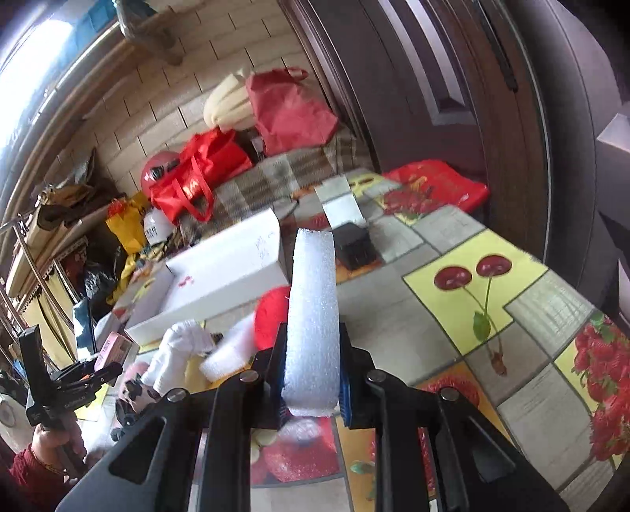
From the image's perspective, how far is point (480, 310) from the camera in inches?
6.41

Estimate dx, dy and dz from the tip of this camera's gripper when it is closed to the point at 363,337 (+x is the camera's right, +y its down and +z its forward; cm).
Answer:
(4.4, 2.6, 7.6)

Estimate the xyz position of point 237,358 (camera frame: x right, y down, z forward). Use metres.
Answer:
(-0.058, 0.072, 0.175)

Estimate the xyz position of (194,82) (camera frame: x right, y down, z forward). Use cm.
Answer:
(-56.2, -88.5, 80.6)

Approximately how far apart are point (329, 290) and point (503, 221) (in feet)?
1.902

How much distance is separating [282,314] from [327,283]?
0.242 feet

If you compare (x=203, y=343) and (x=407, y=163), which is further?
(x=407, y=163)

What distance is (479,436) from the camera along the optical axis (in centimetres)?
4.3

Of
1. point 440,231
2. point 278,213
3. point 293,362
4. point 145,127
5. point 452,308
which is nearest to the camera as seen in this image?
point 293,362

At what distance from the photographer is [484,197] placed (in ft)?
1.550

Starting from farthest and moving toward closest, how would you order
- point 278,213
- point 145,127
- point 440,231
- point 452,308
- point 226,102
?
point 145,127 → point 226,102 → point 278,213 → point 440,231 → point 452,308

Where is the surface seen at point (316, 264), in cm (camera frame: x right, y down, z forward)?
(0.2, -0.1, 12.3)

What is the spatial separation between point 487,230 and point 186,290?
0.503 meters

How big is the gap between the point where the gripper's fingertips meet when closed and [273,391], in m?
0.059

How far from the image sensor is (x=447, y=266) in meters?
0.226

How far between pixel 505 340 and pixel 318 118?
0.734 meters

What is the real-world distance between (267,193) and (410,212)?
569 mm

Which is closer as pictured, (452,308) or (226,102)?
(452,308)

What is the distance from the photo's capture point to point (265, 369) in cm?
8.2

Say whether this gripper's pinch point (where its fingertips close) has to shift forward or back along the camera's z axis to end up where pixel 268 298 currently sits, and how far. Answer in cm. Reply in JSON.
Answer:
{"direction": "forward", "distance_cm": 6.3}

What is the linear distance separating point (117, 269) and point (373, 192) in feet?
3.770

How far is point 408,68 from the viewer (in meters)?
0.512

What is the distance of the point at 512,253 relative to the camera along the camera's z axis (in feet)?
0.605

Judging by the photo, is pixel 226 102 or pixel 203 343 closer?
pixel 203 343

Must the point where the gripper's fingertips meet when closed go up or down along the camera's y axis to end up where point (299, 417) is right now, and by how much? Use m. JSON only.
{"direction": "down", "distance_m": 0.079}

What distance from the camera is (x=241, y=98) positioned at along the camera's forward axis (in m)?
0.681

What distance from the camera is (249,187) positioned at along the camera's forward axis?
0.782 metres
